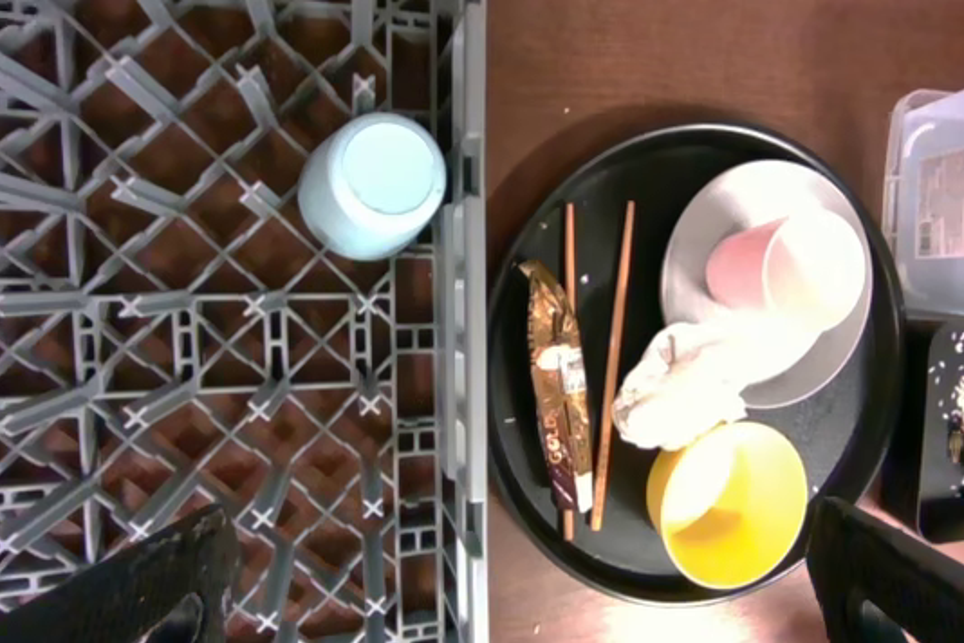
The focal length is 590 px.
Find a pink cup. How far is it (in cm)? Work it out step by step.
Location: (786, 270)
Edges: (719, 244), (866, 281)
Size in the image = sqrt((866 - 719)^2 + (281 - 244)^2) = 152 px
Actual size ≈ 9.4 cm
Distance = focal length * actual size / size in the image = 590 * 9.4 / 152 = 36.5 cm
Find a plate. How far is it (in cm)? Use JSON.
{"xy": [766, 190], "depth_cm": 43.9}
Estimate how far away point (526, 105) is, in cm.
40.3
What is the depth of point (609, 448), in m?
0.434
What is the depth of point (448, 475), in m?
0.350
